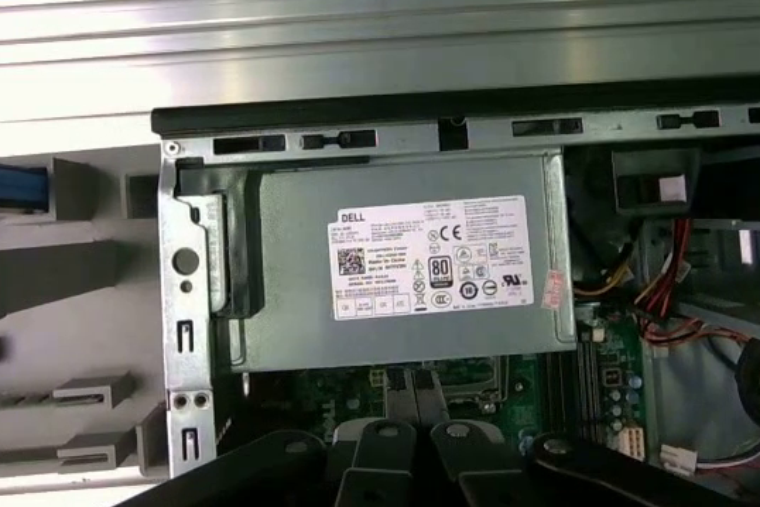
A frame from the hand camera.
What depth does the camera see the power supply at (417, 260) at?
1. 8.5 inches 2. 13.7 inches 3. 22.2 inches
1.
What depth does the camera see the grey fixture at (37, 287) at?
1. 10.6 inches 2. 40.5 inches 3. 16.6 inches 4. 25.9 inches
1.
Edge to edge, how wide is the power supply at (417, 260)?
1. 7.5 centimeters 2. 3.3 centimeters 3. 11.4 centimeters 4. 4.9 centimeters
1.
